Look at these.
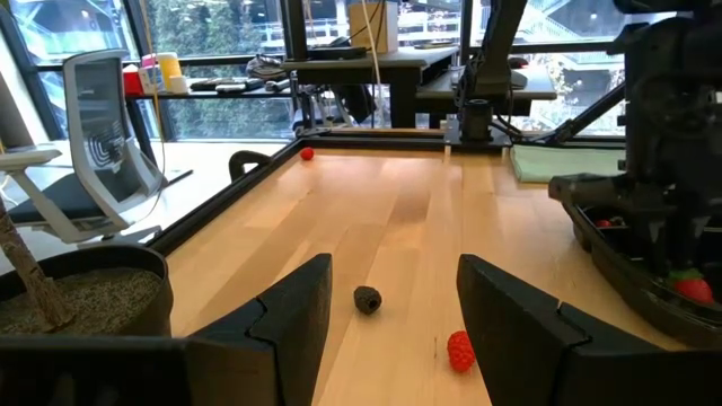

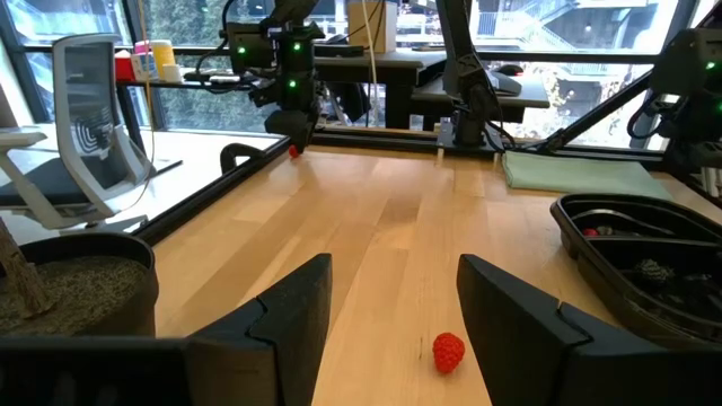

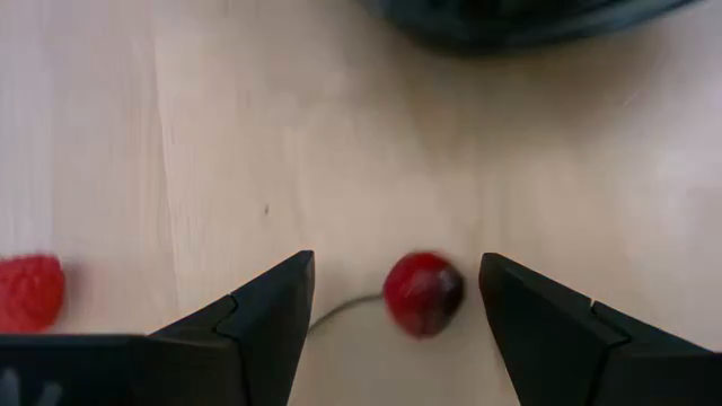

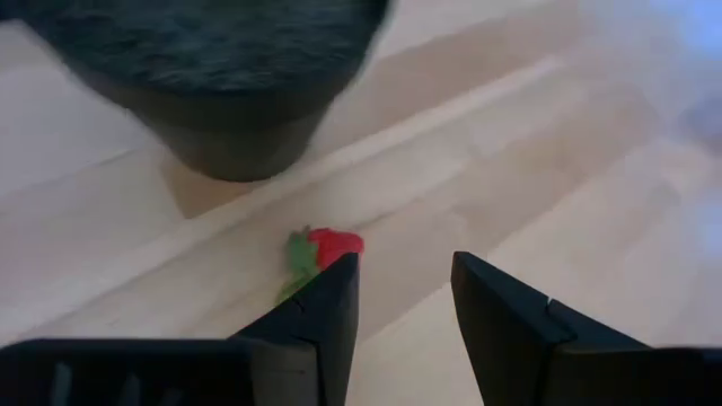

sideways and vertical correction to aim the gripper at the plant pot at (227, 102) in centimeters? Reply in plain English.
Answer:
Aiming the tool tip at the plant pot at (227, 102) without moving forward requires 5.2 cm left and 4.7 cm up.
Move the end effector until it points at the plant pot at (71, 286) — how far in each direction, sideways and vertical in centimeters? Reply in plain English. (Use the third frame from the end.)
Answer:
You point straight at the plant pot at (71, 286) after moving 20.0 cm left and 7.3 cm down.
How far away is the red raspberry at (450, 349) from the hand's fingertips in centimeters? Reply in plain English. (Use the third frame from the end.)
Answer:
The gap from the gripper tips to the red raspberry at (450, 349) is around 20.3 cm.
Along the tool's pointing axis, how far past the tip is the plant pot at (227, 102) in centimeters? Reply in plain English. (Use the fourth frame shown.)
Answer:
In the gripper's forward direction, the gap from the tips to the plant pot at (227, 102) measures 1.8 cm.
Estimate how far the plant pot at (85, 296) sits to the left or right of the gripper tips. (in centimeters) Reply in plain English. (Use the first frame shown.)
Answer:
The lateral shift required before the jaws line up with the plant pot at (85, 296) is 19.7 cm left.
